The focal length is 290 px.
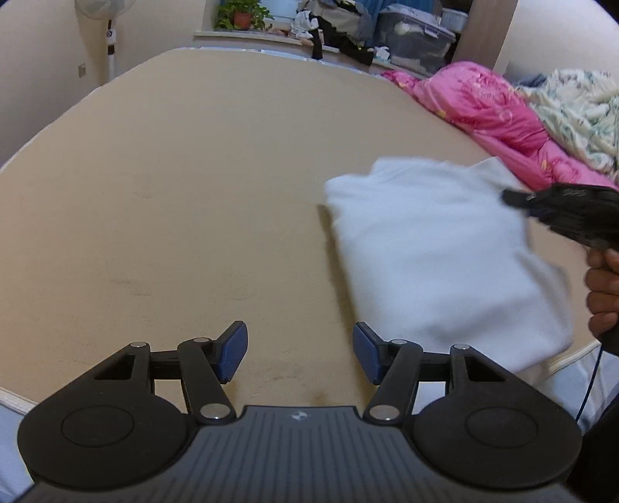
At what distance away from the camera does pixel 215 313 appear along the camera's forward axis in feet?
0.750

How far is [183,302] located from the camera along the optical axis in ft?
0.750

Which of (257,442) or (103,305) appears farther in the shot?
(103,305)

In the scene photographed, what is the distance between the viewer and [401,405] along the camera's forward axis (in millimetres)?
63

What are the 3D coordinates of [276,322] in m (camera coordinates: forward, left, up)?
(0.236, 0.021, -0.054)

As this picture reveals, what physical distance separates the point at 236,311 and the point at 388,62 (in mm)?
2176

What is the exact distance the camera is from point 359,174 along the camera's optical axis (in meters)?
0.443

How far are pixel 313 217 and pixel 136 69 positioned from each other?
950mm

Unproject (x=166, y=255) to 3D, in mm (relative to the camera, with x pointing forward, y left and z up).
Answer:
(257, 129, 2)

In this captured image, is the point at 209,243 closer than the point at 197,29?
Yes

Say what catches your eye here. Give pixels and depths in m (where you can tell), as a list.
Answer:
- white garment [437,247]
- standing fan [110,35]
- tan bed [201,185]: 0.340 m

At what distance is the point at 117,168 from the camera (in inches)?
13.11

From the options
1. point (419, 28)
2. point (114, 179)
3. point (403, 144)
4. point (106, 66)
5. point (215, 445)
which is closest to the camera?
point (215, 445)

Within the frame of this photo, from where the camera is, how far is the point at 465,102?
92.0cm

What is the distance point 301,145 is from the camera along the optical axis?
0.474 meters

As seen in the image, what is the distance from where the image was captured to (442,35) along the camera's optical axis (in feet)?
4.868

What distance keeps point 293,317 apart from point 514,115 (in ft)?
3.884

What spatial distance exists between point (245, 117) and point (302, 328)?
45.4cm
